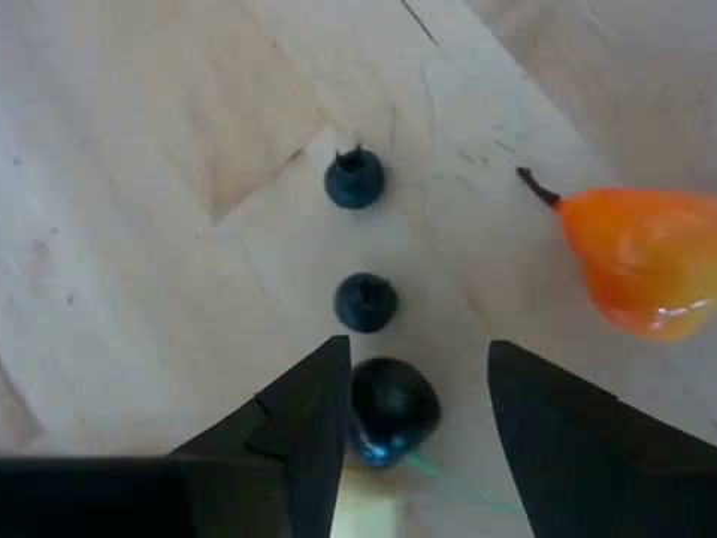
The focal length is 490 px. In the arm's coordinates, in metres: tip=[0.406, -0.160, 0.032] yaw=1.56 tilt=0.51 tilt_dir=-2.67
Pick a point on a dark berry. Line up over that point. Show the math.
Dark berry: at (393, 408)
Where the gripper would land: (430, 354)
Offset right in the image ≈ -0.007 m
Offset up in the image ≈ -0.012 m
Image right, in the arm's axes = (cos(yaw), sin(yaw)) = (cos(1.56), sin(1.56)) = (0.011, 1.000)
Image up, in the arm's axes = (-sin(yaw), cos(yaw)) = (-1.000, 0.011)
Move = offset right · image right + offset up · image up = -0.007 · (0.011, 1.000) + (-0.012) · (-1.000, 0.011) = (0.012, -0.007) m
New position = tip + move = (0.406, -0.160) + (0.012, -0.007) = (0.418, -0.167) m
Length of the move = √(0.012² + (-0.007)²) = 0.014 m
Lined up before the move (within 0.02 m)? 0.014 < 0.02, so yes
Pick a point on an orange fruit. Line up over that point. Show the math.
Orange fruit: at (653, 259)
Where the gripper would land: (430, 354)
Offset right in the image ≈ 0.046 m
Offset up in the image ≈ 0.018 m
Image right, in the arm's axes = (cos(yaw), sin(yaw)) = (cos(1.56), sin(1.56)) = (0.011, 1.000)
Image up, in the arm's axes = (-sin(yaw), cos(yaw)) = (-1.000, 0.011)
Move = offset right · image right + offset up · image up = 0.046 · (0.011, 1.000) + 0.018 · (-1.000, 0.011) = (-0.017, 0.046) m
New position = tip + move = (0.406, -0.160) + (-0.017, 0.046) = (0.389, -0.114) m
Length of the move = √((-0.017)² + 0.046²) = 0.049 m
Lined up before the move (within 0.02 m)? 0.049 ≥ 0.02, so no
